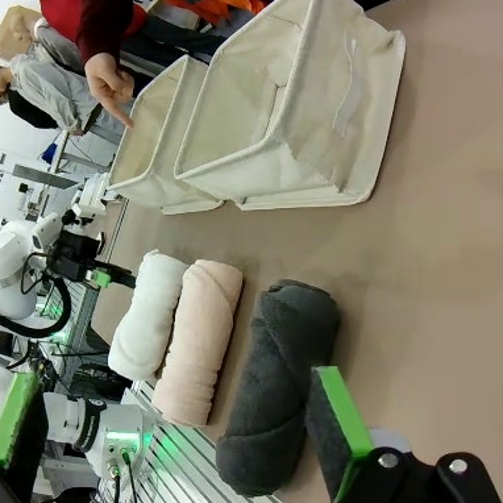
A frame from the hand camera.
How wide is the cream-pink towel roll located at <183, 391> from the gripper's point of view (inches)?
2.8 inches
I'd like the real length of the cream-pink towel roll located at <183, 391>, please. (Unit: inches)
8.4 inches
